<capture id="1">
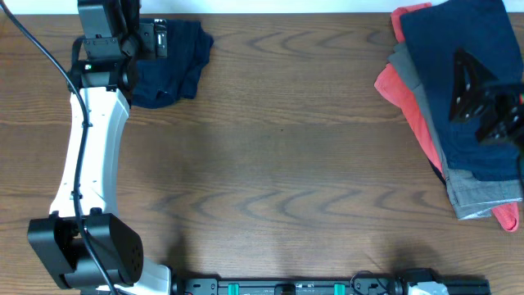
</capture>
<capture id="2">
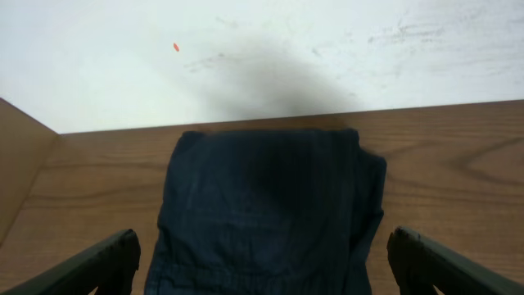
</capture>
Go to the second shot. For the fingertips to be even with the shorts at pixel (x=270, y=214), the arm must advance nineteen centimetres.
